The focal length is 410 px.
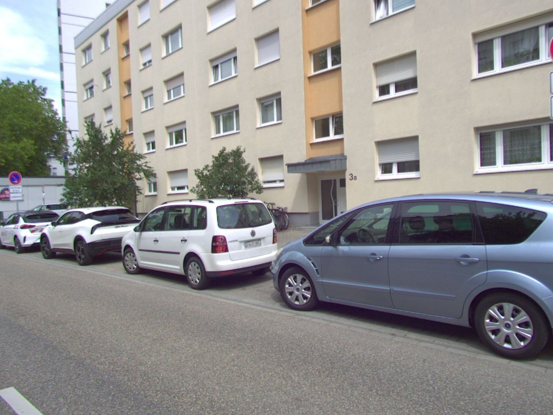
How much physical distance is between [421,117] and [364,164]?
8.64 ft

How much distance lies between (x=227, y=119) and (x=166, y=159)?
19.1 feet

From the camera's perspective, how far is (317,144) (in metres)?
17.0

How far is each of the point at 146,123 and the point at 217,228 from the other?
2221cm

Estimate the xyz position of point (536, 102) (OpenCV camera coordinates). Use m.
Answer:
(7.09, -2.79, 10.90)

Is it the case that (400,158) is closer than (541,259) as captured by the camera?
No

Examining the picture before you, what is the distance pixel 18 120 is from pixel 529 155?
55.3 m

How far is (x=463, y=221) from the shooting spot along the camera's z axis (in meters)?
4.31

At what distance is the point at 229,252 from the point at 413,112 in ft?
29.8

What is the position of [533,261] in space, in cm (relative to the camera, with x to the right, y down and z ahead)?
(242, 49, 378)

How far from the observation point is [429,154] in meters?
13.1

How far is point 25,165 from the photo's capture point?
57.6 metres

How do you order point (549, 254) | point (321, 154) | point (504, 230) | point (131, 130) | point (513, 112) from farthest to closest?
point (131, 130) > point (321, 154) > point (513, 112) > point (504, 230) > point (549, 254)

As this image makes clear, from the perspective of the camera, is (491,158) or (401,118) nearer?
(491,158)

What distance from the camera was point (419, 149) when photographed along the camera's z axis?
13585 mm

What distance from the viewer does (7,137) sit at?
48.8 meters

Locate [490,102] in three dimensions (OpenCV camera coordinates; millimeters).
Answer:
(6296, -2989, 11745)

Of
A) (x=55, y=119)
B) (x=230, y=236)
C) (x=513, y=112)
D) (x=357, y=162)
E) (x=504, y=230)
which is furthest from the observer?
(x=55, y=119)

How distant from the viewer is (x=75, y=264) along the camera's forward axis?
10.6m

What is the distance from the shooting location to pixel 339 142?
16199mm

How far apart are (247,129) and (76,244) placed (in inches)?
405

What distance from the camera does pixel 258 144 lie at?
19285 mm

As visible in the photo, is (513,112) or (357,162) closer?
(513,112)
